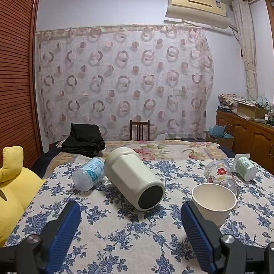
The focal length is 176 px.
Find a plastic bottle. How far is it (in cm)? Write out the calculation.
Location: (88, 174)
Endpoints: (83, 164), (97, 183)
Span in pixels = √((97 − 83)² + (183 − 164)²) = 24 px
Actual span ≈ 5.4 cm
Depth = focal length × actual span ÷ span in pixels = 176 × 5.4 ÷ 24 = 39.6 cm
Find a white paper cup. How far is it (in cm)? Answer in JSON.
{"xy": [214, 203], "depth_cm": 24.7}
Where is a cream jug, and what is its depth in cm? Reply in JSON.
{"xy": [132, 181], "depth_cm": 31.7}
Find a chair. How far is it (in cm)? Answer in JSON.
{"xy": [139, 129], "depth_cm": 224.1}
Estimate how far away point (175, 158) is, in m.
1.24
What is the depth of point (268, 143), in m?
1.27
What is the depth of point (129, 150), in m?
0.40
